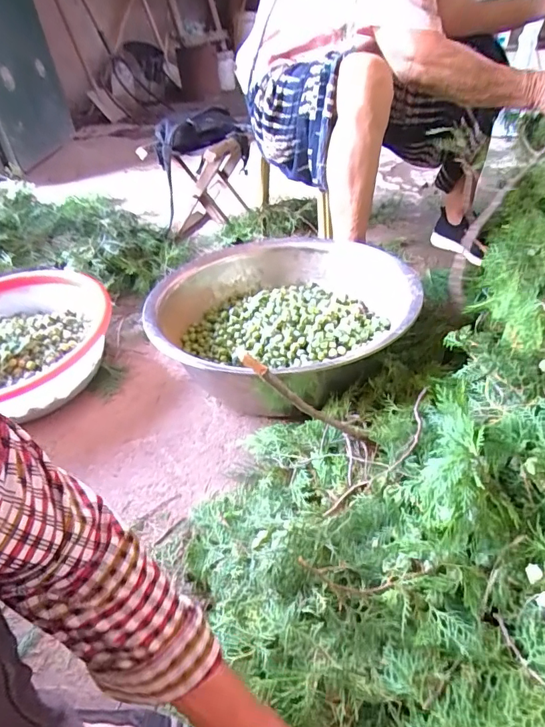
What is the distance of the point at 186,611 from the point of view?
36.0 centimetres

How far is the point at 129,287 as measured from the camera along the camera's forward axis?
1087mm

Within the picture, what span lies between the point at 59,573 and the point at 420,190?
1.522 metres

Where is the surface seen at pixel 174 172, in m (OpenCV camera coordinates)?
(-0.263, -0.515, 1.240)

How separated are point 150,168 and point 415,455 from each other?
6.199 feet

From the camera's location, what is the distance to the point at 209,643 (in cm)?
35.5

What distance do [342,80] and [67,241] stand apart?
0.710 metres

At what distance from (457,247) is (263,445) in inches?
30.00

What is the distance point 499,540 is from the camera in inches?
17.91

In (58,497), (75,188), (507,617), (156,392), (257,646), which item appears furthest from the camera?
(75,188)

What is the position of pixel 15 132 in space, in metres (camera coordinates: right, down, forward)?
(-1.017, -0.914, 1.822)

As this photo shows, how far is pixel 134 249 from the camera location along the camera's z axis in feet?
3.742

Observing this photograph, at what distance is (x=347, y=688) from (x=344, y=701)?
0.011 metres

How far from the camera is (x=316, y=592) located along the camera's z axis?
1.610 feet

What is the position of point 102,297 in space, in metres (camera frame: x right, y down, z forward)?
(-0.332, -0.130, 0.901)

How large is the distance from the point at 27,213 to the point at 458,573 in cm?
118.9

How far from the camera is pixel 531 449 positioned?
18.73 inches

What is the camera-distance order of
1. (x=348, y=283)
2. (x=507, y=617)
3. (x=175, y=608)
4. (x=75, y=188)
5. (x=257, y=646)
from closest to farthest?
(x=175, y=608), (x=507, y=617), (x=257, y=646), (x=348, y=283), (x=75, y=188)

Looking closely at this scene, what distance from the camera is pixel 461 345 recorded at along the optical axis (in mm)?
628

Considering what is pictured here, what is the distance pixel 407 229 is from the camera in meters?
1.342

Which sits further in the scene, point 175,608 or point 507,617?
point 507,617

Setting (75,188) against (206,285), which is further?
(75,188)

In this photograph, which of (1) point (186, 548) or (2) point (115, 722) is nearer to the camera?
(2) point (115, 722)
